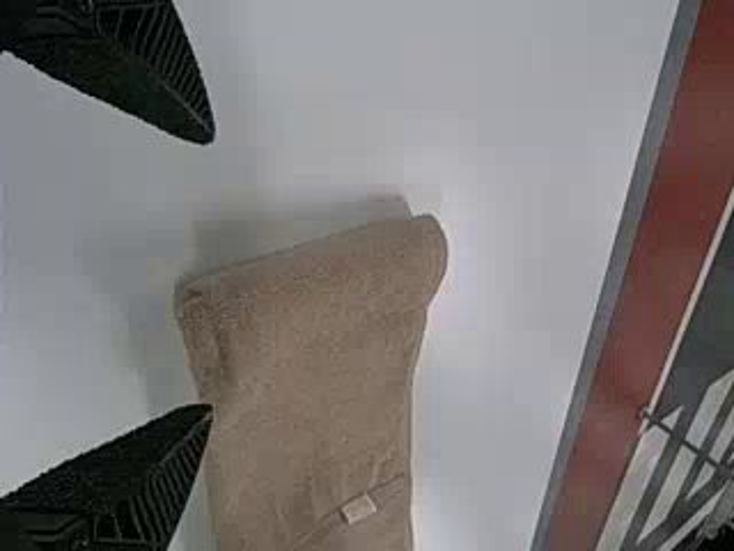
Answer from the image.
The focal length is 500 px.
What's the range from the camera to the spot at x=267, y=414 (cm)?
34.9 cm

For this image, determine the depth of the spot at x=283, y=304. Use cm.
29.2 cm

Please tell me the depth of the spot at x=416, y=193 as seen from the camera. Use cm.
35.0 cm

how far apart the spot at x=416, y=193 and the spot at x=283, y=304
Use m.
0.126 m

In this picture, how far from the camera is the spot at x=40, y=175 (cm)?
23.8 cm

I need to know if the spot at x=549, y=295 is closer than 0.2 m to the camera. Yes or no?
no

